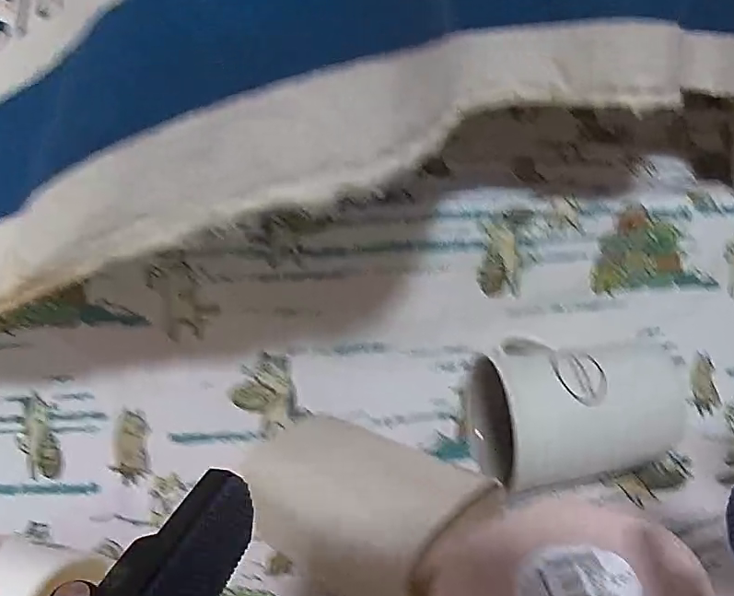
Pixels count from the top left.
1. What's the extra depth of point (622, 188) beyond point (604, 470) in metres?
0.087 m
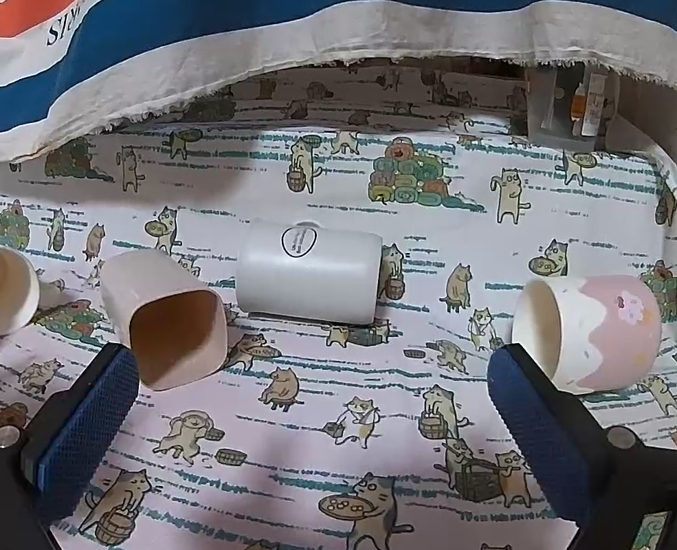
2. What's the extra depth of point (242, 9) beyond point (617, 319) in metres?
0.073 m
